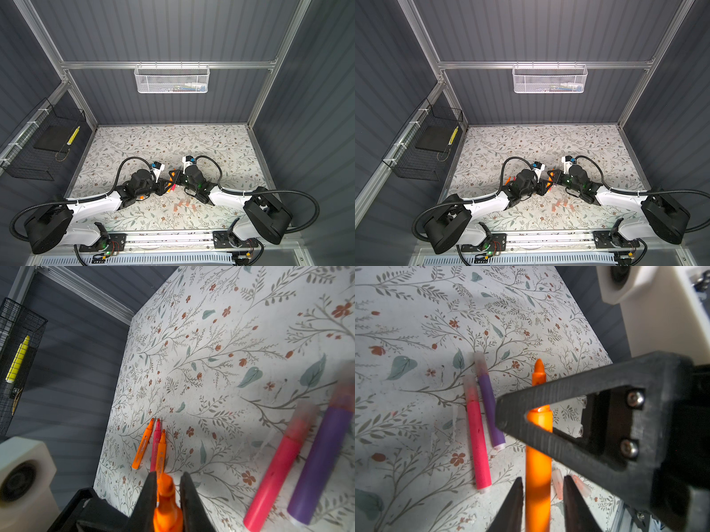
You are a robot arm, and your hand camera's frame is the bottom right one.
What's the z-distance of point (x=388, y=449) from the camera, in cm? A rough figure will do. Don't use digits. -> fifteen centimetres
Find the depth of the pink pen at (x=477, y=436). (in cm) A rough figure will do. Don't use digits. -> eighteen centimetres
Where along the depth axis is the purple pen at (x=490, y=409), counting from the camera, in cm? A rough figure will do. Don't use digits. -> twenty centimetres
